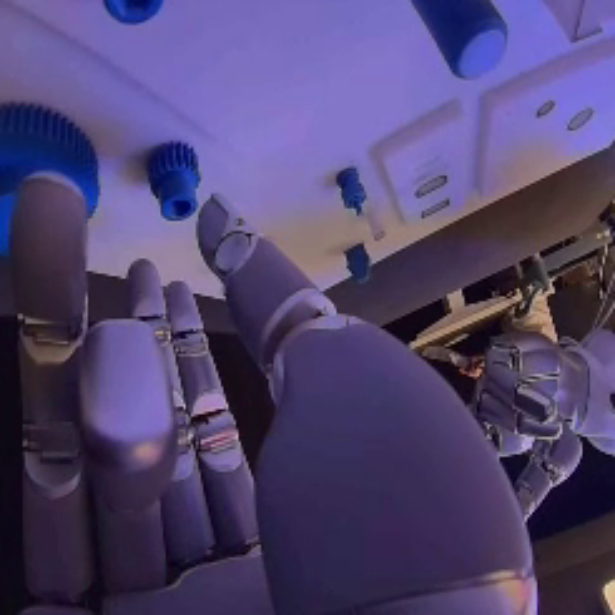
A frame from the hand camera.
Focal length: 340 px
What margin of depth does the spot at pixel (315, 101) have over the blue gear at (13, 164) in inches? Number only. 1.9
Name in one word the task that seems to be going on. Assembly
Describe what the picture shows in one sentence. A jointed robot hand reaches toward a pale surface holding several blue parts, with another robot hand visible at the right.
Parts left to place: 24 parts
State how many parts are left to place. There are 24 parts left to place.
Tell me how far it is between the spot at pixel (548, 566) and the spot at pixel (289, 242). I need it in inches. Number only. 121.5
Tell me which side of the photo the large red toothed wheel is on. The large toothed wheel is on the left side, but it is blue, not red.
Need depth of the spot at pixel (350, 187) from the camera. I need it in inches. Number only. 7.4
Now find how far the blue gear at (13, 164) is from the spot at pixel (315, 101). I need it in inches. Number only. 4.4
